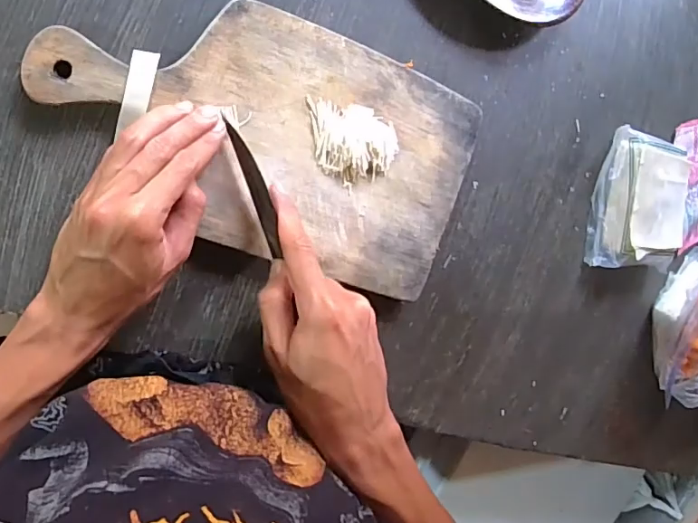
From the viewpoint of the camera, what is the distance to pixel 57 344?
0.979 feet

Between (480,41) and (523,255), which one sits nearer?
(480,41)

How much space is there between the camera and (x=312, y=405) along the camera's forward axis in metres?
0.337

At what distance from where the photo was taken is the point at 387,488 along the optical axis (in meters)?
0.353

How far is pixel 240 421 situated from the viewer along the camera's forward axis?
0.305 metres

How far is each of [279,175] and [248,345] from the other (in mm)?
125

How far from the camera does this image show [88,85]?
0.298 metres

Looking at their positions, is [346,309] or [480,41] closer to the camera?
[346,309]

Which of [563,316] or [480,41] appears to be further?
[563,316]

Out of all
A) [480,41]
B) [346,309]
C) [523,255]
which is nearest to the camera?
[346,309]

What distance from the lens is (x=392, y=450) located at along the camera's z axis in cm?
35.9

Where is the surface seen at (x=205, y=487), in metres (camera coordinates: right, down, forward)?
(-0.066, 0.114, 0.256)

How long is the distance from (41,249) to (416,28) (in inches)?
12.44

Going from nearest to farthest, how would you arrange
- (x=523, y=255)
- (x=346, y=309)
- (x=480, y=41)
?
(x=346, y=309) → (x=480, y=41) → (x=523, y=255)

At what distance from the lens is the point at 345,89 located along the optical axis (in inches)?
14.53

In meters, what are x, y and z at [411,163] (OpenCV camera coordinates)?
(0.048, -0.070, 0.403)

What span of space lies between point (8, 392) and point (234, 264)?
0.175m

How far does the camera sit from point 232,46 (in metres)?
0.329

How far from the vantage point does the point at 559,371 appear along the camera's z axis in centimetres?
55.8

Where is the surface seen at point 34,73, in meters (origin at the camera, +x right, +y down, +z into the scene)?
(-0.183, -0.117, 0.282)

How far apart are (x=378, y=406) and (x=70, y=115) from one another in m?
0.272

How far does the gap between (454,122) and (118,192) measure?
25.5 centimetres

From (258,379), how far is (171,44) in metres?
0.243
